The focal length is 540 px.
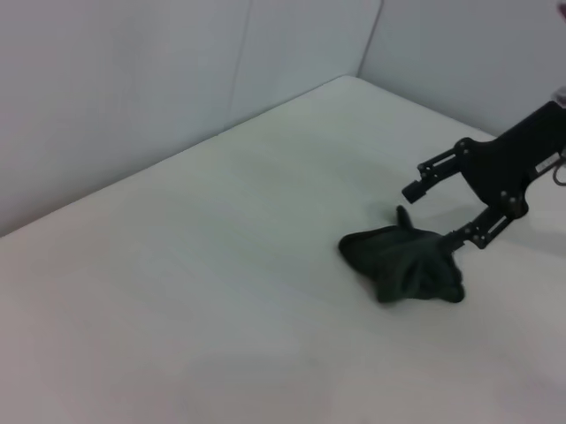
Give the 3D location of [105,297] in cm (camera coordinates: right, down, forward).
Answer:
(-12.9, 6.3, 40.9)

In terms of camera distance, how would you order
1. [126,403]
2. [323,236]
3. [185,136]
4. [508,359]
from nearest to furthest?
1. [126,403]
2. [508,359]
3. [323,236]
4. [185,136]

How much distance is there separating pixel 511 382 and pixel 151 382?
28.7 cm

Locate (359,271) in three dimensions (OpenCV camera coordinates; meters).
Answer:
(0.077, 0.054, 0.506)

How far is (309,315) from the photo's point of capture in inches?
17.55

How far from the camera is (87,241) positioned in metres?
0.451

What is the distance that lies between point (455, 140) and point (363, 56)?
22.9 centimetres

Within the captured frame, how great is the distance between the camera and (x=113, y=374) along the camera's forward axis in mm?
359

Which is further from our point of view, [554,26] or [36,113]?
[554,26]

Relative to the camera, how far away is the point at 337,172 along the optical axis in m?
0.648

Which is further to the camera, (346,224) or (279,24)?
(279,24)

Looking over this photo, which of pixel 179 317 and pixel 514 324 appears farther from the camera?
pixel 514 324

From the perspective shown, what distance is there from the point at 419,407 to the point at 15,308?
0.298 metres

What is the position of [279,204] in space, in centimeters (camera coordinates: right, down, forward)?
(0.3, -1.0, 56.3)

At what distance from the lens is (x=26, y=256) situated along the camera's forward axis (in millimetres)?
422

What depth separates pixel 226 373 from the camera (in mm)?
381

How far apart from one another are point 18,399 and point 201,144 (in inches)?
14.02

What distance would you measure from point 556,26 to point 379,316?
21.53 inches

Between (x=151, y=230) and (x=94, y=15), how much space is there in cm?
18.2

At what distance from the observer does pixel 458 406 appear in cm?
40.9

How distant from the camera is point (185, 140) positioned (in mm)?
601

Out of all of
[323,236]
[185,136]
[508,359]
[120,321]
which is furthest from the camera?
[185,136]

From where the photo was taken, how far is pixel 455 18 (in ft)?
2.697
